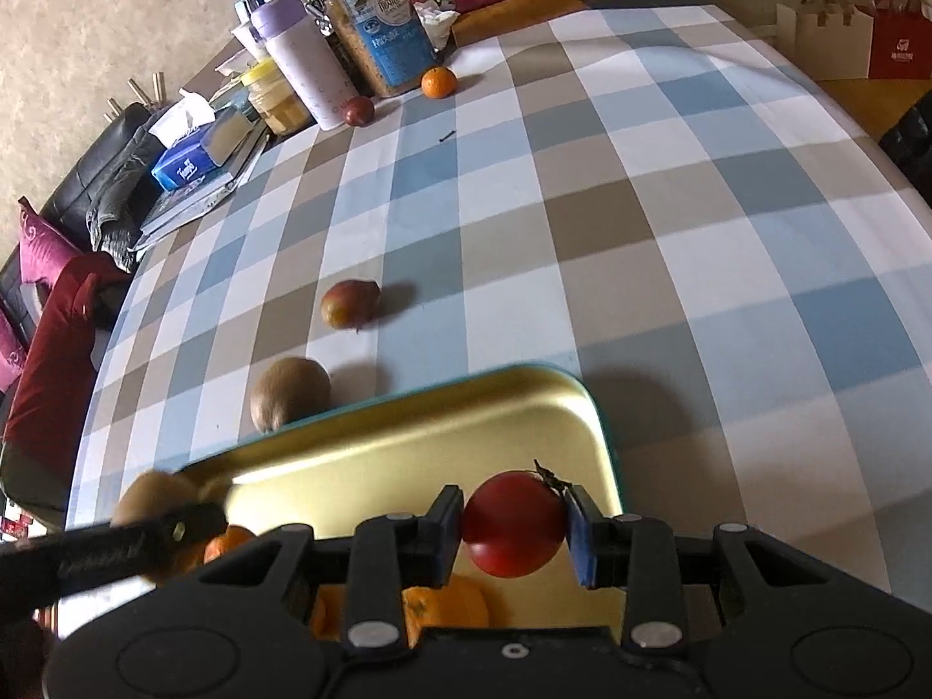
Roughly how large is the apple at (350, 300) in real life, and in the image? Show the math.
Real size: about 3.4 cm
Edge pixels: (350, 279), (350, 329)
Apparent size = 329 - 279 = 50 px
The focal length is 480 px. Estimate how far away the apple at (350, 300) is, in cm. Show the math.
Depth = focal length * real size / apparent size = 480 * 3.4 / 50 = 32.6 cm
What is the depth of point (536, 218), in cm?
32.8
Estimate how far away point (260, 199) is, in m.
0.49
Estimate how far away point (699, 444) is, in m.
0.23
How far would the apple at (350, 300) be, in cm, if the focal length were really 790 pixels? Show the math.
Depth = focal length * real size / apparent size = 790 * 3.4 / 50 = 53.7 cm
